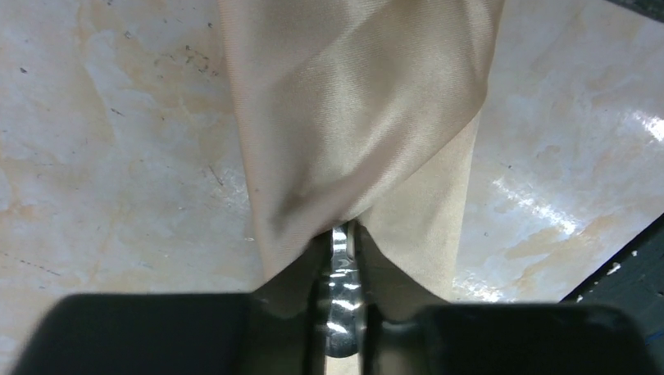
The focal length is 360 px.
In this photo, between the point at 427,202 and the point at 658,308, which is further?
the point at 658,308

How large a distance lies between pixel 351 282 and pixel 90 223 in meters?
0.110

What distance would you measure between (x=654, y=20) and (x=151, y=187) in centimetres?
19.5

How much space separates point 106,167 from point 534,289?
0.207 meters

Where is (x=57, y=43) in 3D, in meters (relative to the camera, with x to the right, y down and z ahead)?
(-0.088, -0.046, 0.115)

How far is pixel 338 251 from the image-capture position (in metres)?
0.135

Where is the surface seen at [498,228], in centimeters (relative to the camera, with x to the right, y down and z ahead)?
(7.7, 1.9, 16.1)

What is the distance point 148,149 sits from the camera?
0.134m

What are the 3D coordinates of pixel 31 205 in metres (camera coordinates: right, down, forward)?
(-0.119, 0.007, 0.143)

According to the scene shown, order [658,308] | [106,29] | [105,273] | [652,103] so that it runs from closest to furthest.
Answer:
[106,29]
[652,103]
[105,273]
[658,308]

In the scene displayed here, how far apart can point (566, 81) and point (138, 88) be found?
0.154 metres

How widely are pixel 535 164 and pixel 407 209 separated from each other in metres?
0.057

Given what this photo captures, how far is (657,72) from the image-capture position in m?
0.129

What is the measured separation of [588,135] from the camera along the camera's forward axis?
140 millimetres

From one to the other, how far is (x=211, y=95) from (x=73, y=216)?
0.262 feet

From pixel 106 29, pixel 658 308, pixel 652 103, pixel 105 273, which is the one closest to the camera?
pixel 106 29

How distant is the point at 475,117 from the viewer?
13.3 centimetres

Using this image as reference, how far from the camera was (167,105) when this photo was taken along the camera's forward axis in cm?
12.7

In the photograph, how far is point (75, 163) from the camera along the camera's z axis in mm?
135

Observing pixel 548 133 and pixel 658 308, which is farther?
pixel 658 308

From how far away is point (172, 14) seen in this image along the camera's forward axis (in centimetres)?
11.3

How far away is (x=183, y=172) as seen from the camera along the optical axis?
0.139 meters

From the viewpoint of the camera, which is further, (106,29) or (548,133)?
(548,133)
